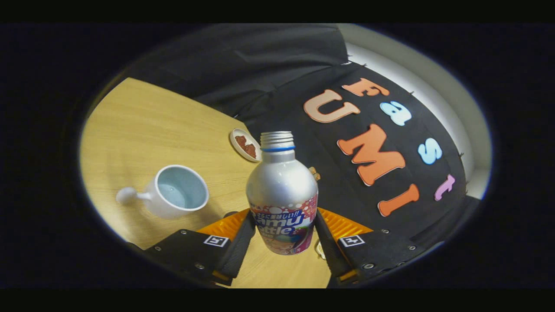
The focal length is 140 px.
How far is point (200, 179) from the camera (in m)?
0.197
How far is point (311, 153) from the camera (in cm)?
78.1
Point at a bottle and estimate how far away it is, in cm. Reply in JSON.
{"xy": [282, 185], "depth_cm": 10.4}
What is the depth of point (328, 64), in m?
0.722
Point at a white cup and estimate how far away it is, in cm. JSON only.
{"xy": [174, 196], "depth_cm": 18.7}
